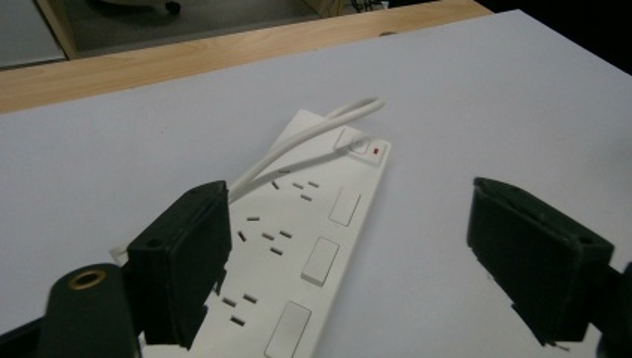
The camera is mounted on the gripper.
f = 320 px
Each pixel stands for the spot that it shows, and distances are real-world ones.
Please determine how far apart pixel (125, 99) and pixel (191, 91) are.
approx. 2.3 in

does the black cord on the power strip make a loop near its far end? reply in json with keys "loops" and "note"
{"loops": true, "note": "the cord does loop there, but it's white, not black"}

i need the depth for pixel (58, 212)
approx. 8.6 in

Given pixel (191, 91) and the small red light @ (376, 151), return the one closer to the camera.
the small red light @ (376, 151)

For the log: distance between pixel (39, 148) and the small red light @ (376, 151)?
approx. 10.3 in

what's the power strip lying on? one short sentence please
the power strip is lying on a pale table top.

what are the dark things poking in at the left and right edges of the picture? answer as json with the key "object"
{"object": "gripper fingers"}

